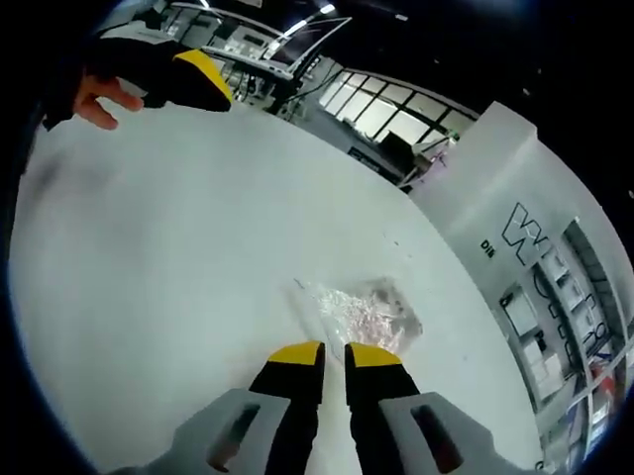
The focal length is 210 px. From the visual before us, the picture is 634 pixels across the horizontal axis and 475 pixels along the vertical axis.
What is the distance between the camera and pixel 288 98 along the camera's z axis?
1.927 ft

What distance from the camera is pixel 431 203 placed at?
96.08 inches

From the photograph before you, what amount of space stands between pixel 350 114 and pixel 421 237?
500.0 centimetres

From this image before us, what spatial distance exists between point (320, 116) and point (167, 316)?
3265 millimetres

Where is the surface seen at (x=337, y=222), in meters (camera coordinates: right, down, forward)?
(0.010, -0.035, 0.281)

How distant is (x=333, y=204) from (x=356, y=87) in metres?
5.707

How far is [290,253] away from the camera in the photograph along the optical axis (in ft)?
0.596

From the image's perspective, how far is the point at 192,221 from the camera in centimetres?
13.4

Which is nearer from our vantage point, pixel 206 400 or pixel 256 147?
pixel 206 400

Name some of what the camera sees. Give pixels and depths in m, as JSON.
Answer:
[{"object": "resealable bag", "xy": [359, 308], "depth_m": 0.186}, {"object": "bench", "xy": [197, 248], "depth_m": 0.123}]

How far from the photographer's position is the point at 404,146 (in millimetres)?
3163

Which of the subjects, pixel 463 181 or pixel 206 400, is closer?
pixel 206 400

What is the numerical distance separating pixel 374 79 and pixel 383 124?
1.577 meters

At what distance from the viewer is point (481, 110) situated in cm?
217.9

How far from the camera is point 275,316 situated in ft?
0.428

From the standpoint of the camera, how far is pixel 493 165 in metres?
1.833

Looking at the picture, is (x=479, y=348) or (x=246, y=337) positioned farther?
(x=479, y=348)

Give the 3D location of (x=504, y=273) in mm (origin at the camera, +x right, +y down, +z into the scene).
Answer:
(1236, 182, 1094)
